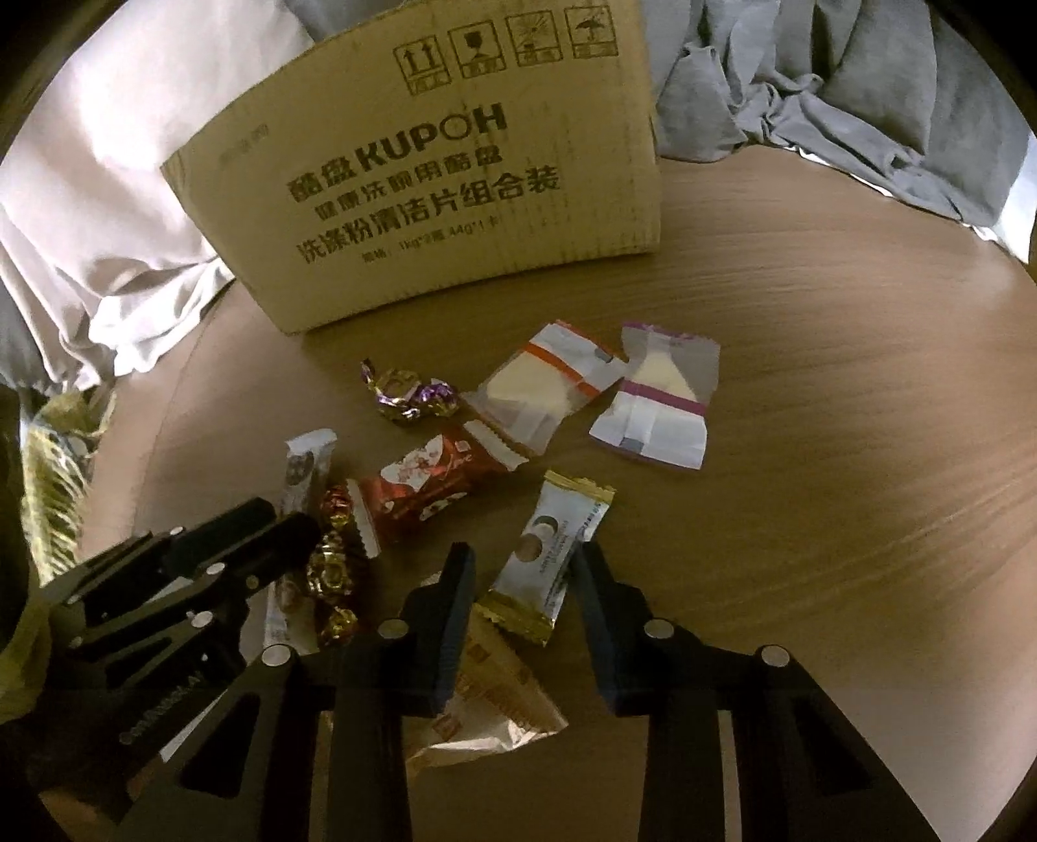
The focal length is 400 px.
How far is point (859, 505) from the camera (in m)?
0.107
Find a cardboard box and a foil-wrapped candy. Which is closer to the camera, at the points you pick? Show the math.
Cardboard box: at (441, 144), depth ≈ 12.5 cm
Foil-wrapped candy: at (405, 396), depth ≈ 15.7 cm
Depths: 12.5 < 15.7
Closer to the camera: cardboard box
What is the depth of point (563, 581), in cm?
11.8
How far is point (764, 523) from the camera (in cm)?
11.6
